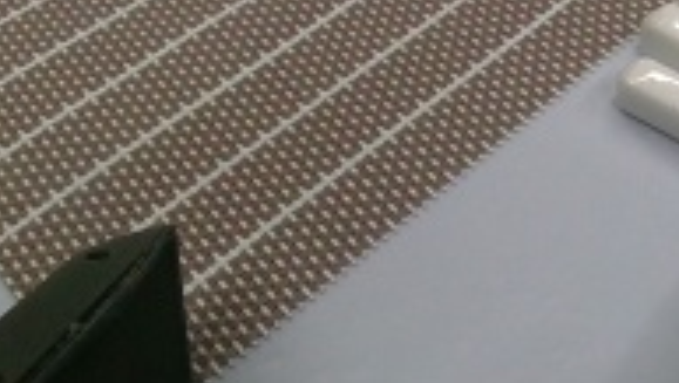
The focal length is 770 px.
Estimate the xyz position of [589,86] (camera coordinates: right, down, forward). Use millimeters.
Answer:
(40, -17, 120)

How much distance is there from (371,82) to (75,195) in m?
0.048

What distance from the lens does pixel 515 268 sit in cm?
10.5

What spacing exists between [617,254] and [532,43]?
0.040 meters

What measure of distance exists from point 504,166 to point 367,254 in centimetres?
2.5

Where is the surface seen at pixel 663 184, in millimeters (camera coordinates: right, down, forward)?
(48, -1, 110)

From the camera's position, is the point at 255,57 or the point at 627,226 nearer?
the point at 627,226

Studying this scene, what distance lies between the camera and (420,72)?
0.125 m

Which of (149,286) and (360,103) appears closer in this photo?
(149,286)

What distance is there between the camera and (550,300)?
4.03 inches

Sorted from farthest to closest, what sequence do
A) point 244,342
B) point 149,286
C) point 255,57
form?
1. point 255,57
2. point 244,342
3. point 149,286

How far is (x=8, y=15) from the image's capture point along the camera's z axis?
0.140m

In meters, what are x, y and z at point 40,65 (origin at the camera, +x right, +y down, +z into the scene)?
(-0.049, -0.021, 0.133)

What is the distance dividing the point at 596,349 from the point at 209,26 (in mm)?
83

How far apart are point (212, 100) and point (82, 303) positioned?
0.057 m

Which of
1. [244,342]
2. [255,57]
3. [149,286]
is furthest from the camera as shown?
[255,57]

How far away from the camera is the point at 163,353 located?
8.6 cm

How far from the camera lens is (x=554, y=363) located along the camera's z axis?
9.8 centimetres

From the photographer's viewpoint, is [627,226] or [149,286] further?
[627,226]

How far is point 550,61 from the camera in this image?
12.3 centimetres

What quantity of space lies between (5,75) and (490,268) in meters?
0.085

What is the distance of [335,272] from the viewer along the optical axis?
10.8 centimetres

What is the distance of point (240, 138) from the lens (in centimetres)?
12.1
